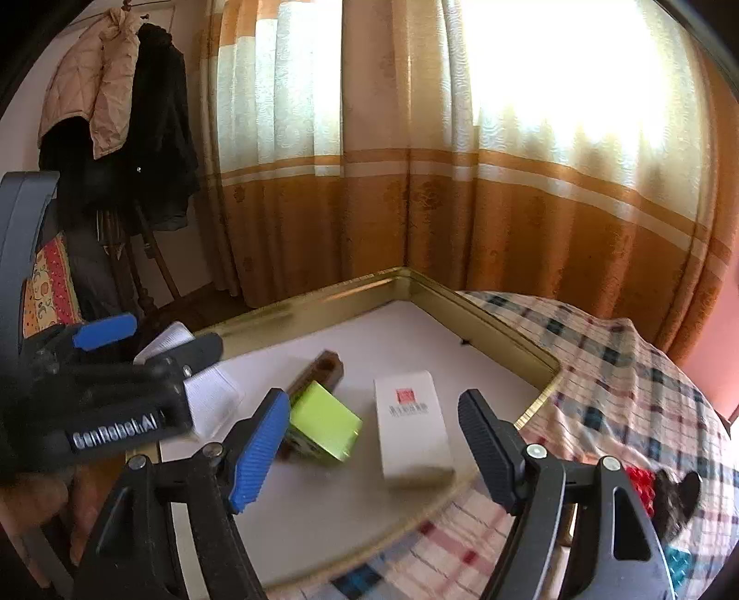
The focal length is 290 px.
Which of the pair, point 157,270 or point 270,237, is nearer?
point 270,237

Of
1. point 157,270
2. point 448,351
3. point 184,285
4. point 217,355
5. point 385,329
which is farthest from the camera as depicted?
point 184,285

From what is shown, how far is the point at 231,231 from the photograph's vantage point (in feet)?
3.98

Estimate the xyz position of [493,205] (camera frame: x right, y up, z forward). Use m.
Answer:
(0.254, 0.237, 0.526)

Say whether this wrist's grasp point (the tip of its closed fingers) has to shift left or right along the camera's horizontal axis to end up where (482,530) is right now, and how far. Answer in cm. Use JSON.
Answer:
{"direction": "right", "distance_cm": 6.6}

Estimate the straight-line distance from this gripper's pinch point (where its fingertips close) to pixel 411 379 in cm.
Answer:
6.6

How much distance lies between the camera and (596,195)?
15.47 inches

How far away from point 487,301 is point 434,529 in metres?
0.27

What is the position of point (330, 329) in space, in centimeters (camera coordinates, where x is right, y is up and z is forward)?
(-4.3, -1.1, 28.0)

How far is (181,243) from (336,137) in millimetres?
1186

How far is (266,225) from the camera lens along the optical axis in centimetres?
104.2

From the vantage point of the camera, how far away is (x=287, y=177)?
85.4 centimetres

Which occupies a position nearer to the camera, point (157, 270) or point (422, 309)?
point (422, 309)

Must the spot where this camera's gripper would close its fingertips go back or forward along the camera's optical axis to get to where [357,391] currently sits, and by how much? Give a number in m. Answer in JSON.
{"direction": "forward", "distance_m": 0.087}

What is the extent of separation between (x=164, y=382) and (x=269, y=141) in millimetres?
1032

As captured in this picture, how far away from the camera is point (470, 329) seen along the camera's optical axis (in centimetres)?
25.2

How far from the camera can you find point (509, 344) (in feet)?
0.71

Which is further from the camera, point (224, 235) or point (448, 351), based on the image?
point (224, 235)

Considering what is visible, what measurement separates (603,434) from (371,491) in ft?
0.66

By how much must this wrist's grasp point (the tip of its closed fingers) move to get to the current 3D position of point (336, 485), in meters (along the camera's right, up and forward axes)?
(-0.023, -0.065, 0.021)

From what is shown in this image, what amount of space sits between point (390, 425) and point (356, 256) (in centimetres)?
58.1

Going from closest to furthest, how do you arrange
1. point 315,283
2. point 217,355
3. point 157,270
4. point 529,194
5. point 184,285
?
point 217,355, point 529,194, point 315,283, point 157,270, point 184,285

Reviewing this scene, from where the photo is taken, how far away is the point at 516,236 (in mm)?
552

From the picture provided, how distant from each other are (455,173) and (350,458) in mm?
581

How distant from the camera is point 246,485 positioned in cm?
6.5

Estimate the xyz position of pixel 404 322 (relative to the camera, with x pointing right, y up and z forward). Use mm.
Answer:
(32, -4, 286)

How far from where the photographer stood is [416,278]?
0.953 feet
